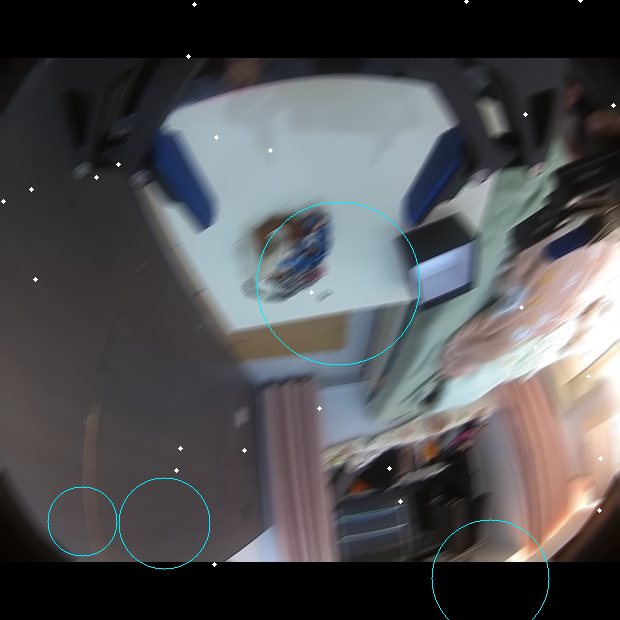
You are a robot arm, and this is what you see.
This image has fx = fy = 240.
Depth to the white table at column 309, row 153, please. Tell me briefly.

21.9 centimeters from the camera.

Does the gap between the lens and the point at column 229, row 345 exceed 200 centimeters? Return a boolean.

False

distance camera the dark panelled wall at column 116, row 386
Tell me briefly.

Around 42.6 centimeters.

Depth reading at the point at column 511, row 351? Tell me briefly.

Roughly 71.5 centimeters from the viewpoint.

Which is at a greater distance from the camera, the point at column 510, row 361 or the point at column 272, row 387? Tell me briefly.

the point at column 272, row 387

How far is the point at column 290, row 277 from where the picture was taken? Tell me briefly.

30.4 centimeters or so.

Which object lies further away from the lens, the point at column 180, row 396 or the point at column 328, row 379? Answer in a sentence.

I'd go with the point at column 328, row 379.

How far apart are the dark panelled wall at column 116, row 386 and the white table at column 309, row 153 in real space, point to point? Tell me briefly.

Approximately 65.7 centimeters.

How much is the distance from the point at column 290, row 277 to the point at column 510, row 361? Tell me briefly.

About 105.7 centimeters apart.

